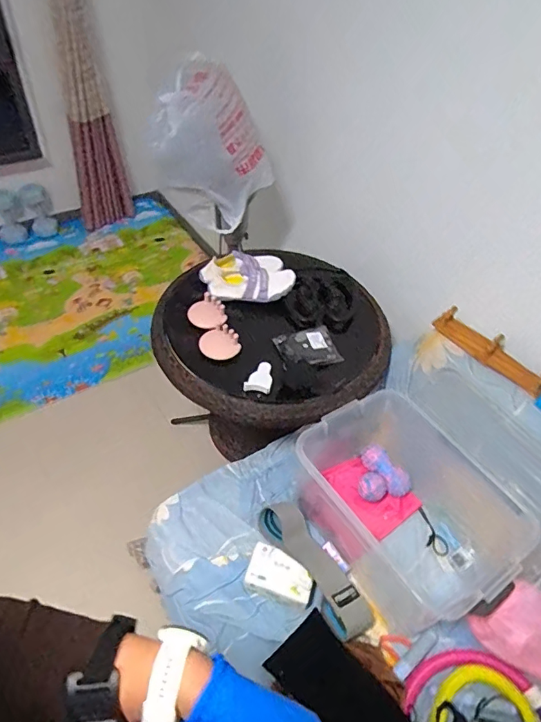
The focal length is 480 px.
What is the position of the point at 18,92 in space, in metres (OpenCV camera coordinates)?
(-1.218, -1.299, 2.324)

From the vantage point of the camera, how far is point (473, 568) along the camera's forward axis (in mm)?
1105

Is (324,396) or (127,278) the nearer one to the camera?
(324,396)

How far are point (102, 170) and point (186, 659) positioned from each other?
2.404 meters

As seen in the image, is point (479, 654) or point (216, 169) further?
point (216, 169)

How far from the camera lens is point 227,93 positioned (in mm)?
1217

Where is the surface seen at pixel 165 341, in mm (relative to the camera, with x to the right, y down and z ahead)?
(-266, -48, 1217)

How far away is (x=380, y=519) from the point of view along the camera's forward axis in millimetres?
1167

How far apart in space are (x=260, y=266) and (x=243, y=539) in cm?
70.3

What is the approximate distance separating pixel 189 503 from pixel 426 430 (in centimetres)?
62.5

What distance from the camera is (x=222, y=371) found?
45.37 inches

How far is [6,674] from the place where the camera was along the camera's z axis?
1.195 feet

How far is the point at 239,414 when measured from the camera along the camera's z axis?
3.563 feet

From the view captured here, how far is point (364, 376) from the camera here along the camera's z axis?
3.850 ft

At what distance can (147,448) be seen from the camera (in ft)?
5.799

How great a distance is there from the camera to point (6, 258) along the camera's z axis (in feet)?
6.803

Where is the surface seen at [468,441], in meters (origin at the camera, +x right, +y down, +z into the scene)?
(0.480, 0.194, 1.164)

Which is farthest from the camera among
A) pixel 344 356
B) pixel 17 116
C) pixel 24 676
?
pixel 17 116

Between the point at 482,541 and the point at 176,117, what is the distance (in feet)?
4.046

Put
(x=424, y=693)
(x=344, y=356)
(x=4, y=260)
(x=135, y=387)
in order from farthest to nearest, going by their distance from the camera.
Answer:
(x=4, y=260), (x=135, y=387), (x=344, y=356), (x=424, y=693)

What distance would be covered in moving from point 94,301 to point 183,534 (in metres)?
1.272

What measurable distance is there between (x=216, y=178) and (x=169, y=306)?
0.363 m

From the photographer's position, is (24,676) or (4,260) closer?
(24,676)
